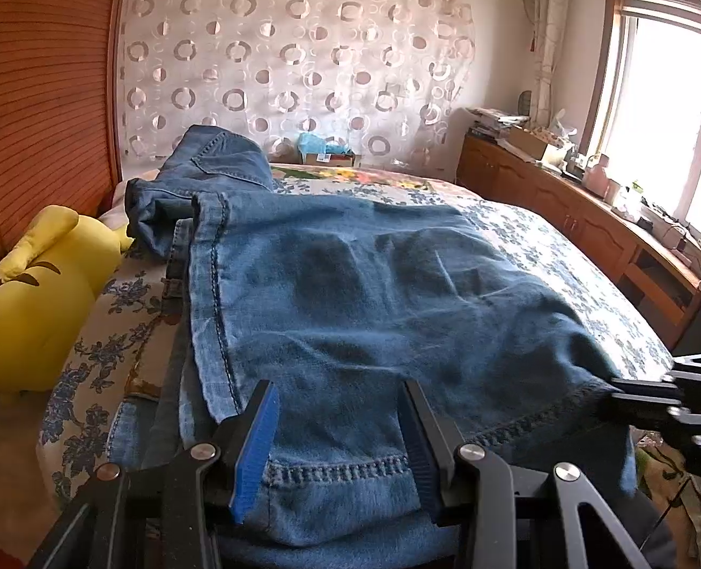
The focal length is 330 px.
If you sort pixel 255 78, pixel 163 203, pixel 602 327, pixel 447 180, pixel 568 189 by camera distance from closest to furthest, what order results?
pixel 163 203 < pixel 602 327 < pixel 568 189 < pixel 255 78 < pixel 447 180

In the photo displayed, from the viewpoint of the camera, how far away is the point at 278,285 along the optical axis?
0.20m

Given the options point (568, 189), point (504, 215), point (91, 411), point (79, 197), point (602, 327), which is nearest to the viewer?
point (91, 411)

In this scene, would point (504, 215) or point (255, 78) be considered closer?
point (504, 215)

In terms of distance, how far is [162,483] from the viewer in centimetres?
6.0

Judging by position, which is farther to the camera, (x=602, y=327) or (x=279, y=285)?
(x=602, y=327)

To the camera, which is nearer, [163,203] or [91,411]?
[91,411]

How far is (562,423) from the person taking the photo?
0.14 m

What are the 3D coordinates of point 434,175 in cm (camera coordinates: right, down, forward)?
(59.2, -77.3, 219.7)

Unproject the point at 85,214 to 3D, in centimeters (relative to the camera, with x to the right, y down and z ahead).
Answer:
(-78.4, -23.0, 73.9)

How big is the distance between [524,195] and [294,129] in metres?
1.41

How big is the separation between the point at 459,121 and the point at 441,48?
0.54m

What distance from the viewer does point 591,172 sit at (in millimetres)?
1398

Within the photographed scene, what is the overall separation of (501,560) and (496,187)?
213.2 centimetres

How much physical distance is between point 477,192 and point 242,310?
2.17m

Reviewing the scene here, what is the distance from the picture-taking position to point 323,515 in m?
0.10

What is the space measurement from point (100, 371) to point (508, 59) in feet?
8.69

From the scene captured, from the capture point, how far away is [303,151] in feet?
6.11

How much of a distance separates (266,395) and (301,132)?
2051mm

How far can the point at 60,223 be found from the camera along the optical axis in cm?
36.7

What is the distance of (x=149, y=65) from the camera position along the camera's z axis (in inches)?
52.87

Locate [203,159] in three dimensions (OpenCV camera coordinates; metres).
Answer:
(-0.192, -0.168, 0.384)

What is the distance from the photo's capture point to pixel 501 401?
0.15 metres
